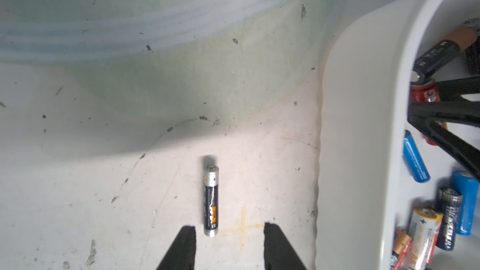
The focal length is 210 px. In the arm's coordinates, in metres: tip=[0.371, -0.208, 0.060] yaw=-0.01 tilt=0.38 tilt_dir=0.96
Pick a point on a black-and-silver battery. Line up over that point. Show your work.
Black-and-silver battery: pixel (211, 201)
Going straight down, the gripper lands at: (217, 181)
Gap right in the image ≈ -0.004 m
Gap up in the image ≈ -0.013 m
Image right, in the arm's axes = (cos(yaw), sin(yaw)) = (cos(-0.01), sin(-0.01)) = (1.000, -0.010)
Image up, in the arm's axes = (-sin(yaw), cos(yaw)) = (0.010, 1.000)
Move = gap right * image right + gap up * image up = -0.004 * (1.000, -0.010) + (-0.013) * (0.010, 1.000) = (-0.004, -0.013) m
Target = tip + move = (0.371, -0.208) + (-0.004, -0.013) = (0.367, -0.221) m
Length of the move = sqrt((-0.004)^2 + (-0.013)^2) = 0.014 m
Already lined up (within 0.02 m)? 0.014 < 0.02, so yes
